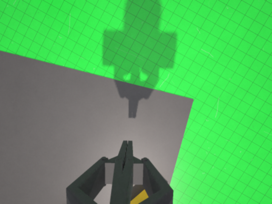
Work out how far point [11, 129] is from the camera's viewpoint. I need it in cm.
23.6 cm
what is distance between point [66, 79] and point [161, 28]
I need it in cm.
19.2 cm
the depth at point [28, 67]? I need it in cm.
22.9 cm
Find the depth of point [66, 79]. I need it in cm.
22.7 cm
